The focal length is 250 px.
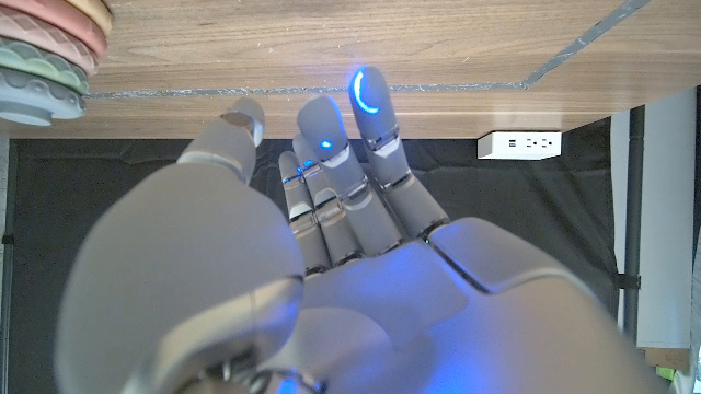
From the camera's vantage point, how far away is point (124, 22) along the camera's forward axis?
22.0 cm

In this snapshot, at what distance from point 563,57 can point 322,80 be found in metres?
0.267

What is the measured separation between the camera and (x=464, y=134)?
1.761ft

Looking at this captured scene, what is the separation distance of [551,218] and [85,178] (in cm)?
114.5

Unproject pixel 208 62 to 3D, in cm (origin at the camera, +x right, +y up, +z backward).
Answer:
(-15.6, 14.7, -28.1)

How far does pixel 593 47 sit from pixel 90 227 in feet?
3.308

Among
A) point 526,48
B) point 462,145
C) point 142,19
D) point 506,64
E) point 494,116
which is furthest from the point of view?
point 462,145

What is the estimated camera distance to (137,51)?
10.38 inches

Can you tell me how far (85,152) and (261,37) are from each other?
719mm

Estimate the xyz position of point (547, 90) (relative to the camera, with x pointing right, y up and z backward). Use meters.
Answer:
(0.275, 0.141, -0.334)

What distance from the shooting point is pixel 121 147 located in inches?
24.90

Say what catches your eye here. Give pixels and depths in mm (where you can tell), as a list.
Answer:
- strip (524, 142): 510 mm
- tower (49, 49)

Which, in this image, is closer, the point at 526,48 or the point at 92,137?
the point at 526,48

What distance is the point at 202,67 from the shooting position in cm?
29.0

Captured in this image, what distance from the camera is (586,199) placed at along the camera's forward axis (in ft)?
1.714

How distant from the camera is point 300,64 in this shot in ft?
0.919

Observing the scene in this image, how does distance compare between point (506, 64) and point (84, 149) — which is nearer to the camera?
point (506, 64)

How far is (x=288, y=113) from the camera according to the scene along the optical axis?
435mm
